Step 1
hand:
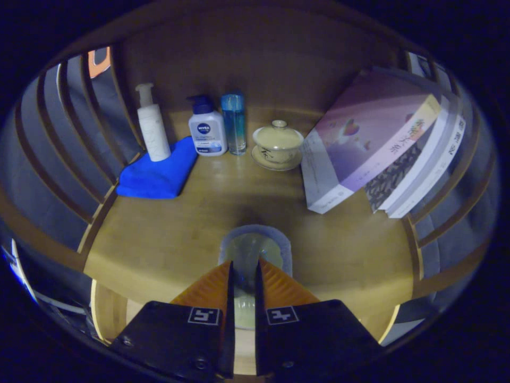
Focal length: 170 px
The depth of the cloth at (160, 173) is 25.9 cm.
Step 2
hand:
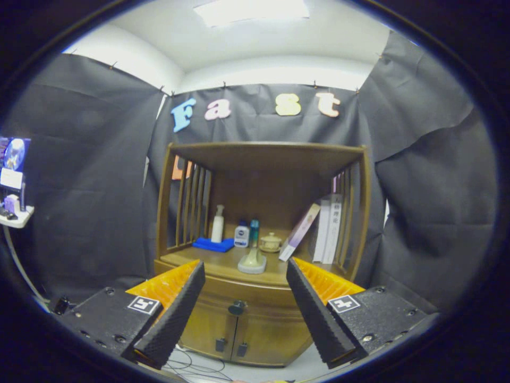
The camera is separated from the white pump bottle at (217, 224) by 71.1 cm.
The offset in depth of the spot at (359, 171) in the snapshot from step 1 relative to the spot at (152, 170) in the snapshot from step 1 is -10.6 cm.
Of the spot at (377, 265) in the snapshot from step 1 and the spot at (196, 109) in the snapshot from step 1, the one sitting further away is the spot at (196, 109) in the snapshot from step 1.
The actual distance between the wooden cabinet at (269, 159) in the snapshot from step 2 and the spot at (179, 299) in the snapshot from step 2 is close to 49.8 cm.
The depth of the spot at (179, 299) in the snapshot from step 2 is 7.3 cm.
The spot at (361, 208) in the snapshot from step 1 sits 23.7 cm from the camera.
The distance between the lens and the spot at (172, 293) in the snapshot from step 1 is 14.9 cm.
